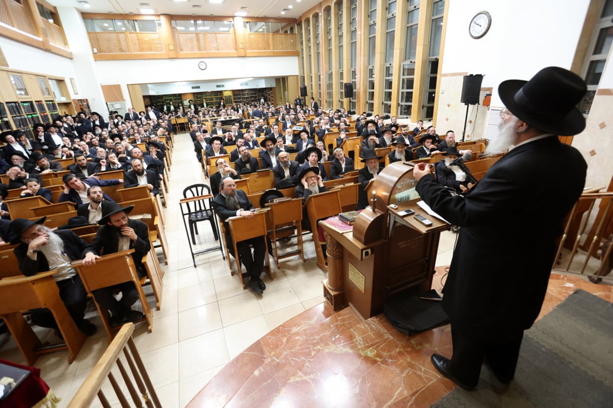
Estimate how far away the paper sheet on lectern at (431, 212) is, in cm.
179.8
